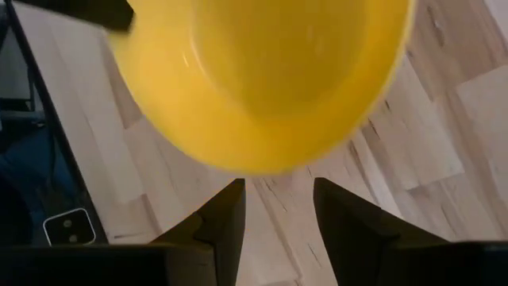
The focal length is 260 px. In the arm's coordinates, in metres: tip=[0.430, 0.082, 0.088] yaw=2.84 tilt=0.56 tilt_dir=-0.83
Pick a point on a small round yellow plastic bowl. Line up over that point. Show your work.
Small round yellow plastic bowl: pixel (256, 75)
Spot straight below the gripper: (333, 161)
Offset right in the picture ≈ -0.026 m
Offset up in the picture ≈ 0.054 m
Picture right, in the arm's axes = (cos(yaw), sin(yaw)) = (cos(2.84), sin(2.84)) = (-0.955, 0.297)
Picture up, in the arm's axes = (-sin(yaw), cos(yaw)) = (-0.297, -0.955)
Move = offset right × picture right + offset up × picture up = -0.026 × (-0.955, 0.297) + 0.054 × (-0.297, -0.955) = (0.009, -0.059) m
New position = tip + move = (0.430, 0.082) + (0.009, -0.059) = (0.439, 0.023) m
Length of the move = √(0.009² + (-0.059)²) = 0.060 m
Lined up before moving (within 0.02 m)? 0.060 ≥ 0.02, so no
